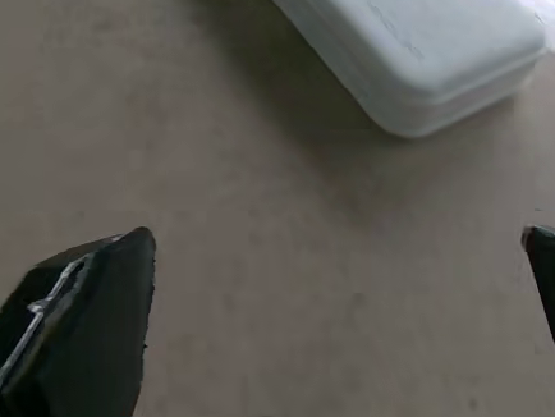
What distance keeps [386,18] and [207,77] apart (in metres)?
0.08

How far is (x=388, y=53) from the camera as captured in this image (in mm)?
185

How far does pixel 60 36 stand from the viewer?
0.752ft

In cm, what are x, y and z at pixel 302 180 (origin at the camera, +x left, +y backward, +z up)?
(-1.0, -19.5, 1.1)

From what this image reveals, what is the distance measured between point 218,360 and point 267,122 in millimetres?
98

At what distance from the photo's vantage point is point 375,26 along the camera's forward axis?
18.9cm

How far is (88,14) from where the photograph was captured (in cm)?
23.7

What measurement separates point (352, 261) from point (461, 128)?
0.259 ft

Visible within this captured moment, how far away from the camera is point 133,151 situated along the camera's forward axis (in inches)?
7.84

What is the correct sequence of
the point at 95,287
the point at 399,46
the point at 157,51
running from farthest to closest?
the point at 157,51 → the point at 399,46 → the point at 95,287

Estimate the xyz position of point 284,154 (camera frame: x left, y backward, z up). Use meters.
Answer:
(-0.003, -0.201, 0.022)

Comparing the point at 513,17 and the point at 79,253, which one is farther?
the point at 513,17

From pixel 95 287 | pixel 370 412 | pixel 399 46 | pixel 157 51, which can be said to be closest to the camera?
pixel 95 287

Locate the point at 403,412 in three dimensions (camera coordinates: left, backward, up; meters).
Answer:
(-0.038, -0.151, -0.061)

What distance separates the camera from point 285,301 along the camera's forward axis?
0.17m

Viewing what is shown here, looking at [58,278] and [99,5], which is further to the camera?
[99,5]

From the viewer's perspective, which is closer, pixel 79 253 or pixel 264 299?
pixel 79 253

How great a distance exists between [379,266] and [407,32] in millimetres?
88

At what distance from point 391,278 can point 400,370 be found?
3.1cm

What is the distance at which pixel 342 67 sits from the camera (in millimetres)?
209

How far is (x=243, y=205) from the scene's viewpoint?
0.618 ft

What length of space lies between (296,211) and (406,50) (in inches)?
2.85

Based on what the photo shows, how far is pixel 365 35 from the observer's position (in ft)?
0.62
